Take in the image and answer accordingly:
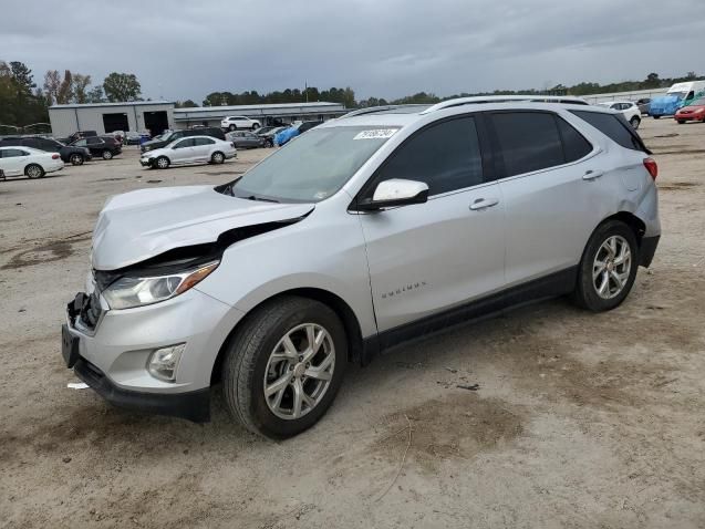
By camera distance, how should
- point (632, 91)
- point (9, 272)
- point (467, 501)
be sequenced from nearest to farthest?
point (467, 501)
point (9, 272)
point (632, 91)

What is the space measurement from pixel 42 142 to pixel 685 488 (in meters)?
39.5

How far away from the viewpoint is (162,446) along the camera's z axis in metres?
3.16

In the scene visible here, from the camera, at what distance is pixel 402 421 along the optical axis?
3285 mm

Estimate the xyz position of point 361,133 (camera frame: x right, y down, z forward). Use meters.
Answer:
(0.06, -0.91, 3.84)

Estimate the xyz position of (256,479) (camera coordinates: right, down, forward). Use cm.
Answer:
(-49, 109, 282)

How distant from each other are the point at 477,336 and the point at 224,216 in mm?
2346

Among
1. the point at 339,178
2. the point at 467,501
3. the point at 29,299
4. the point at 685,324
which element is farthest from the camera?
the point at 29,299

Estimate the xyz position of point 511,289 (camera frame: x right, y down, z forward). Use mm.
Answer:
(1143, 178, 3979)

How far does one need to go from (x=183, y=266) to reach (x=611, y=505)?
2316mm

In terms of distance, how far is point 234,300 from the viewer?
2.77 meters

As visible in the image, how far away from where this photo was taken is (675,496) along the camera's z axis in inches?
99.8

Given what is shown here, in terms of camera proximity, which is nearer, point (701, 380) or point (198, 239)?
point (198, 239)

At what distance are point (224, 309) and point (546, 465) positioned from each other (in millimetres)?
1802

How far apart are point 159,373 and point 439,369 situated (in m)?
1.98

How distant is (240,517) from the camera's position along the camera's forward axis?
2.56m

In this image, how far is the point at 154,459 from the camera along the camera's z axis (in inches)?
120

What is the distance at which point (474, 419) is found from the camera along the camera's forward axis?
10.7ft

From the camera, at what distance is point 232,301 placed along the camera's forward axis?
277 cm

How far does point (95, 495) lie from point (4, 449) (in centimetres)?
83

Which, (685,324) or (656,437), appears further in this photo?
(685,324)

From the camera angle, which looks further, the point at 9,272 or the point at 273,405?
the point at 9,272

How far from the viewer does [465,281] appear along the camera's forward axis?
3.69m
